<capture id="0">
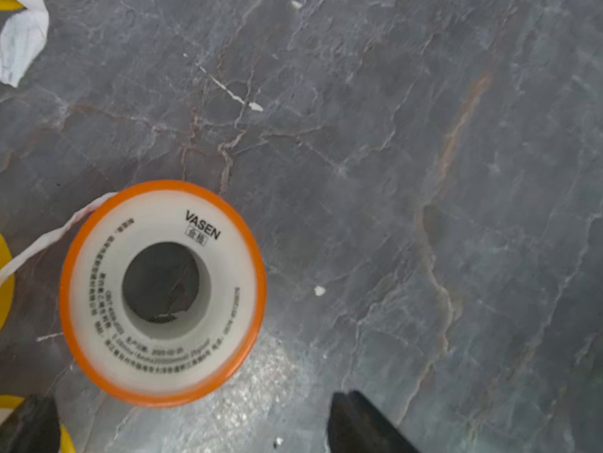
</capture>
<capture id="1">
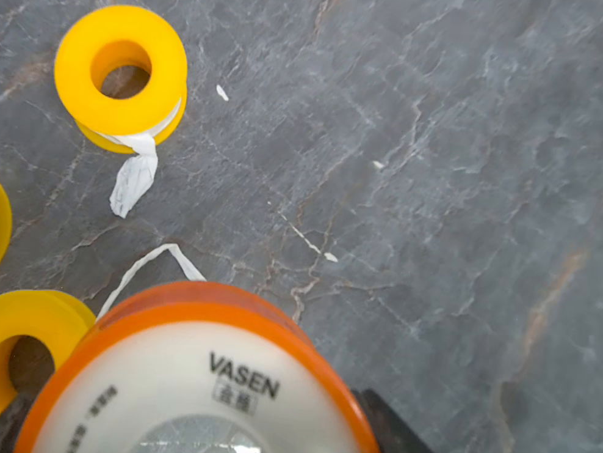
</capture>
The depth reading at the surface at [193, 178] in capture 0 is 162 millimeters.
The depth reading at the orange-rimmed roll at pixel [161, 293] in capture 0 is 158 millimeters.
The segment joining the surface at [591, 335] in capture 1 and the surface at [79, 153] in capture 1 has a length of 248 millimeters.
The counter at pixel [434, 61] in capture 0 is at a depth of 211 millimeters.
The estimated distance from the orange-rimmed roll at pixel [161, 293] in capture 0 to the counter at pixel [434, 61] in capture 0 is 162 millimeters.
